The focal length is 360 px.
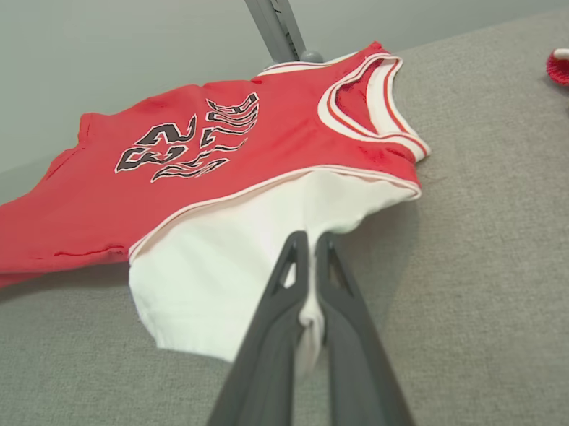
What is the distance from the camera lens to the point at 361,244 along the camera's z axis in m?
0.216

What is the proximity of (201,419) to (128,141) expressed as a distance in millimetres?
305

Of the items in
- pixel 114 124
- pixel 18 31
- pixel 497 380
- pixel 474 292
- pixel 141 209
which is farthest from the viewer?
pixel 18 31

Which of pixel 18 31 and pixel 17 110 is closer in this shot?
pixel 18 31

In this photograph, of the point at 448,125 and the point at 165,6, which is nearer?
the point at 448,125

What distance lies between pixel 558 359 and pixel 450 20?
0.572 m

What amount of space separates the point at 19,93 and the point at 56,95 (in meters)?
0.082

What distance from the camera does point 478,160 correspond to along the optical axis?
221mm

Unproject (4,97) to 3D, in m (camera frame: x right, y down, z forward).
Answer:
(-0.591, -0.246, 0.788)

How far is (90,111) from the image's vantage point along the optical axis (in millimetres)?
790

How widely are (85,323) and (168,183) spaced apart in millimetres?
123

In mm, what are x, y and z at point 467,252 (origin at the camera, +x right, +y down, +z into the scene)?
(102, 22, 189)

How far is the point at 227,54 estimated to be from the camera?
65.1 centimetres

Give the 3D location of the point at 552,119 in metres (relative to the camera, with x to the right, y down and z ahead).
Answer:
(0.178, -0.063, 0.220)

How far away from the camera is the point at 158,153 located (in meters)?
0.359

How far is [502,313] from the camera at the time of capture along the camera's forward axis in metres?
0.166

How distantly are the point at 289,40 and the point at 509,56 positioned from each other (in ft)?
1.446

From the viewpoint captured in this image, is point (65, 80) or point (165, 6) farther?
point (65, 80)

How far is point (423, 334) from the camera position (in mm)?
174

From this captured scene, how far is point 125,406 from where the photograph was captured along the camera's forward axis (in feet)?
0.710

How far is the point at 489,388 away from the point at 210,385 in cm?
14.6

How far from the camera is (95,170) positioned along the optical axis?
0.376 meters

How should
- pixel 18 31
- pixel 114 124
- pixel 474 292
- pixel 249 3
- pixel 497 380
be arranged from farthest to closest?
1. pixel 18 31
2. pixel 249 3
3. pixel 114 124
4. pixel 474 292
5. pixel 497 380
